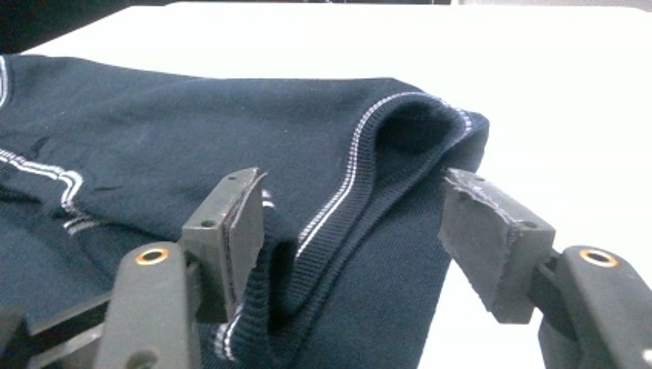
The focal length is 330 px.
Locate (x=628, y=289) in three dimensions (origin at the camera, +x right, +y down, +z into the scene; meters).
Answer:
(0.053, 0.018, 0.058)

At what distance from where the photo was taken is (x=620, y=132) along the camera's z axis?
0.695 ft

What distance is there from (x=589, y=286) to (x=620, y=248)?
13.7 cm

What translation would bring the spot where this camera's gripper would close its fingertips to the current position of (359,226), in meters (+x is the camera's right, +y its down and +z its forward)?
(0.009, 0.014, 0.064)

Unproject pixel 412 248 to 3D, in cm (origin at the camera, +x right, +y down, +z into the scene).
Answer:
(4.4, 3.1, 16.6)

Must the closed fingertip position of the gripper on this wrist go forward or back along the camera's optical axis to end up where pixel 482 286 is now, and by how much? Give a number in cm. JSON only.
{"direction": "back", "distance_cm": 2.8}

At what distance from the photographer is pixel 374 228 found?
0.17m

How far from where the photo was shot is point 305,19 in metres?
0.45

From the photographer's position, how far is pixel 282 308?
0.14m

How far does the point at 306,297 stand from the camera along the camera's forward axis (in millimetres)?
141

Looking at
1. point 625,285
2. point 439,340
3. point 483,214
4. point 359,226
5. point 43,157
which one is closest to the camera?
point 625,285

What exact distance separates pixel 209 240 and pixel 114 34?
575mm

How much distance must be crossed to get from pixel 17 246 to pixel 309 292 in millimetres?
175

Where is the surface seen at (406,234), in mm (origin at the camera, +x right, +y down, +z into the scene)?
(42, 25, 172)

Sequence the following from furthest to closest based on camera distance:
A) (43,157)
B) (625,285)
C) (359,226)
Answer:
(43,157) → (359,226) → (625,285)

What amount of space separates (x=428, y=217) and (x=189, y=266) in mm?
139

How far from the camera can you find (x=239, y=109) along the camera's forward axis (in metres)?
0.24

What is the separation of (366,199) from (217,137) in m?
0.11

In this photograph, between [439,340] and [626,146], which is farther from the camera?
[626,146]

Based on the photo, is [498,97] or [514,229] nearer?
[514,229]

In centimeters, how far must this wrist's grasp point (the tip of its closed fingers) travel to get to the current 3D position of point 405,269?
6.1

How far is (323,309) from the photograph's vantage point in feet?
0.46

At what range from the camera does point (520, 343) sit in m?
0.14

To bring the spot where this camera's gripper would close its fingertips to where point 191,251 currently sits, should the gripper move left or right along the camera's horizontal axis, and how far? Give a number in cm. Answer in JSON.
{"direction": "left", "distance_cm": 3.8}

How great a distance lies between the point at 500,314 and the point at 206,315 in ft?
0.23

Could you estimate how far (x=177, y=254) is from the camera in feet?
0.23

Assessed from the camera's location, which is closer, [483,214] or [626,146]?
[483,214]
